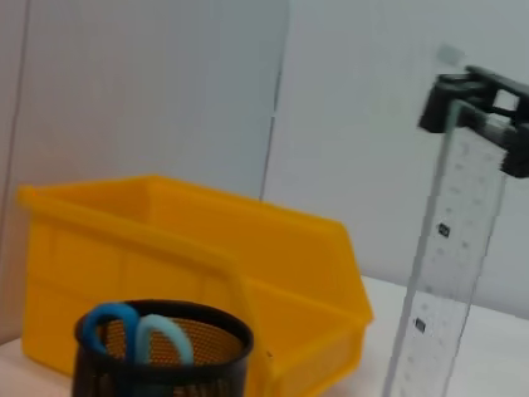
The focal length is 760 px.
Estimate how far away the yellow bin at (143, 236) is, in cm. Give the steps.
Physical size ~ 24.1 cm
Edges: (27, 264), (369, 307)
Apparent size = sqrt((369 - 27)**2 + (307 - 264)**2) = 345 px
Depth = focal length * physical size / apparent size = 760 * 24.1 / 345 = 53.1 cm
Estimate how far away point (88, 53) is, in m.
0.608
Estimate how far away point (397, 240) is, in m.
0.887
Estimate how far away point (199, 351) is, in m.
0.402
